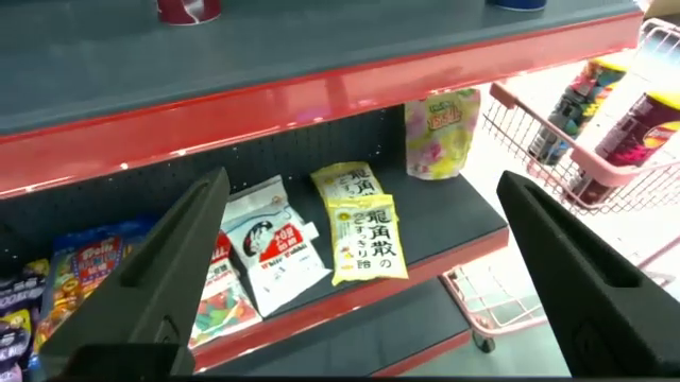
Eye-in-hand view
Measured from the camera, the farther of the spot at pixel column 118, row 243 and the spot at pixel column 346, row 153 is the spot at pixel column 346, row 153.
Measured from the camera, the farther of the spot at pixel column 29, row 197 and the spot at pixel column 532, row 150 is the spot at pixel column 532, row 150.
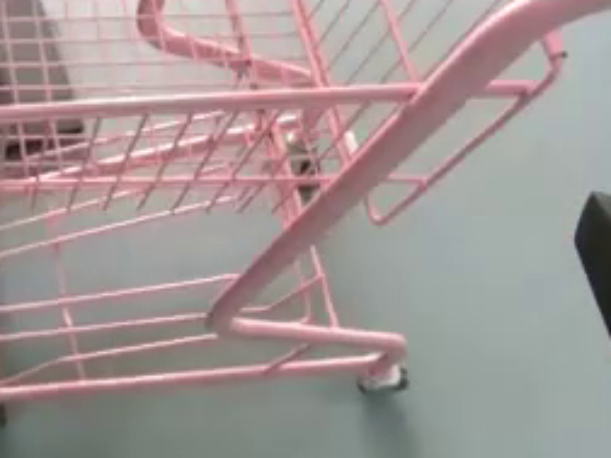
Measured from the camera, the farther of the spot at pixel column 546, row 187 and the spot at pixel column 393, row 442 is the spot at pixel column 546, row 187.
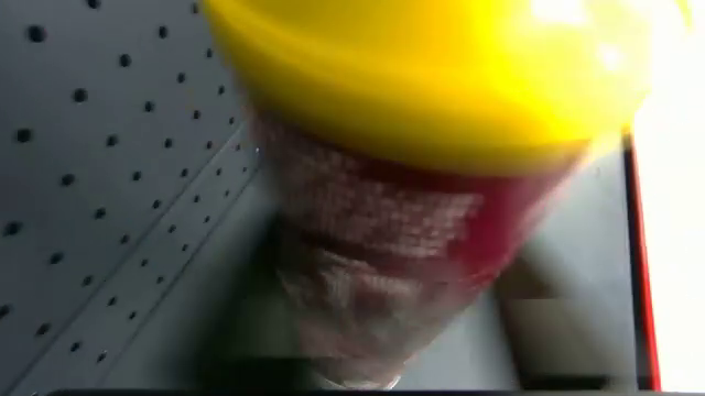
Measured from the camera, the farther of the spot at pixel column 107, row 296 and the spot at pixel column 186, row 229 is the spot at pixel column 186, row 229.
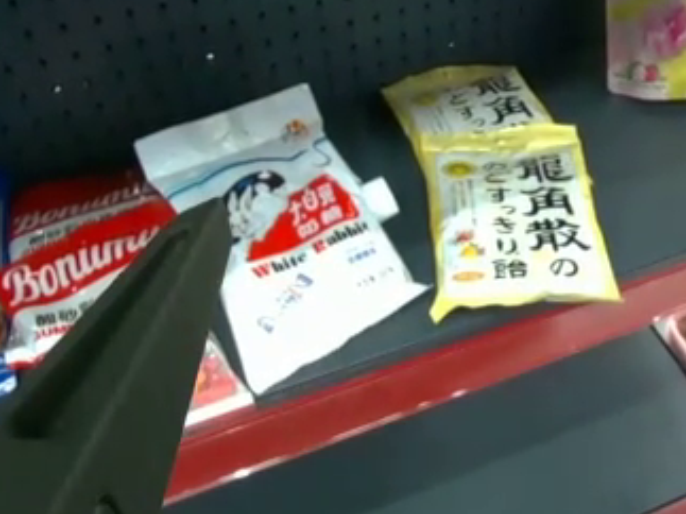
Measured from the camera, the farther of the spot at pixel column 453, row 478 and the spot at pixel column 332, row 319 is the spot at pixel column 453, row 478.
